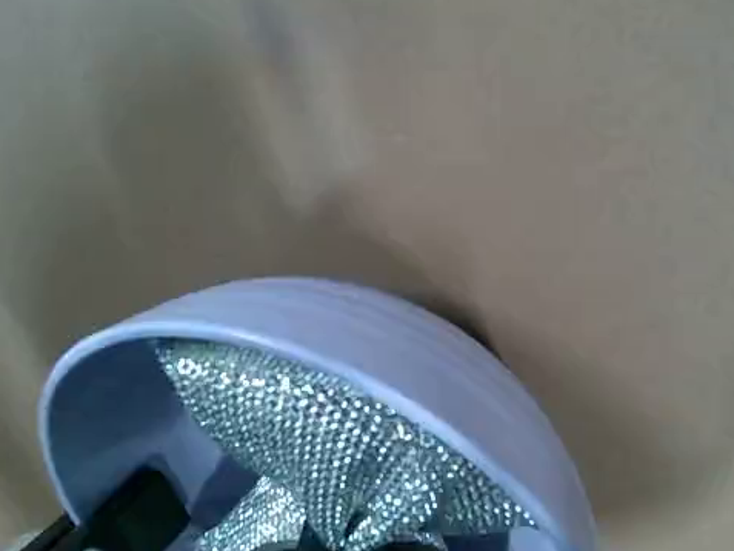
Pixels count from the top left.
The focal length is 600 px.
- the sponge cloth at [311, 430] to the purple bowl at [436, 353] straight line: 3.1 cm
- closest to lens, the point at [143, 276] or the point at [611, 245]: the point at [611, 245]
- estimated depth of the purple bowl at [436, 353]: 10.5 cm
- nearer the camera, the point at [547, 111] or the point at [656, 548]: the point at [547, 111]
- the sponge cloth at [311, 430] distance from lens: 11.6 cm
